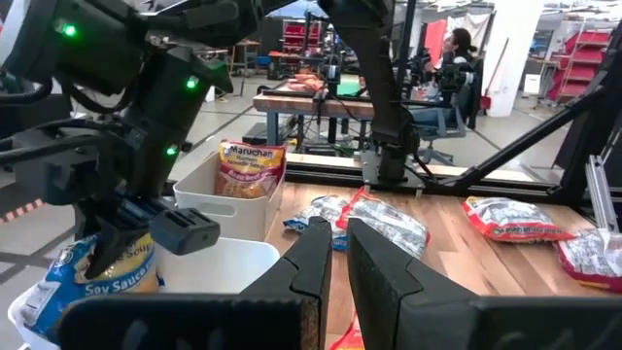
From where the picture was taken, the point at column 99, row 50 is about 20.1 centimetres away.
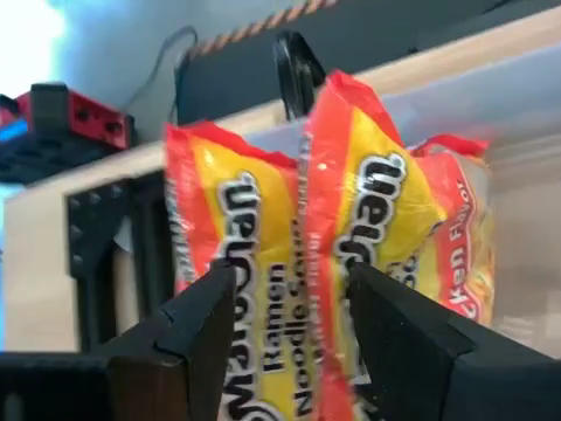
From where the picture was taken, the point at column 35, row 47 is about 171.2 centimetres away.
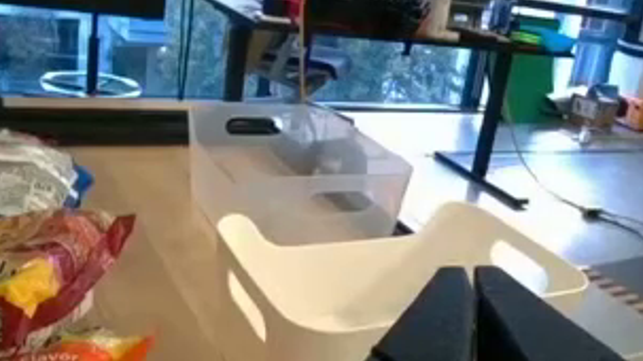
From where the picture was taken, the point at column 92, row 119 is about 78.4 centimetres away.
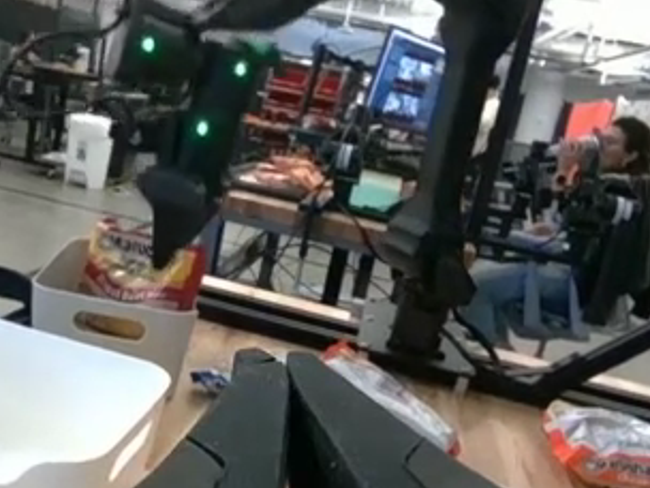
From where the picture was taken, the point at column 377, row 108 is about 242.4 centimetres away.
